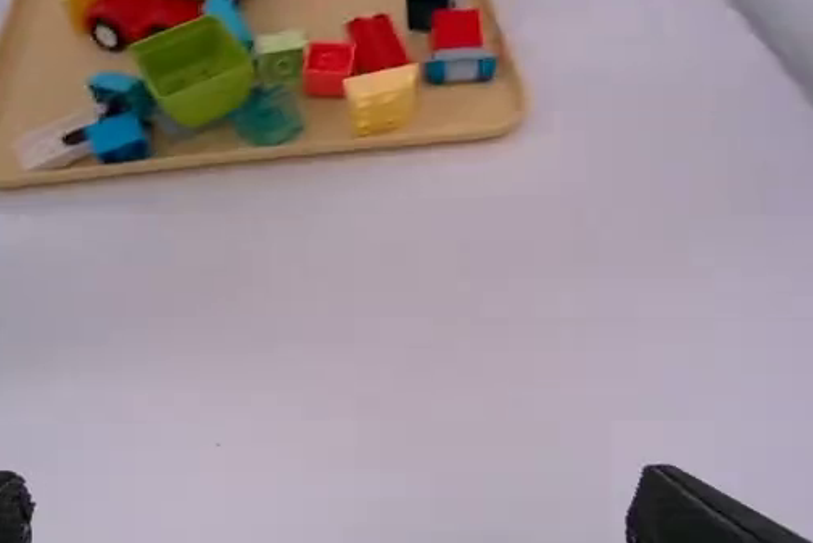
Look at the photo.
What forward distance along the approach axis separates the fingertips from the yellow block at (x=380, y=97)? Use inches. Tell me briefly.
13.0 in ahead.

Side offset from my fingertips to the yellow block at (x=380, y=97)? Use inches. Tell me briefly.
Best guess: 1.1 in right.

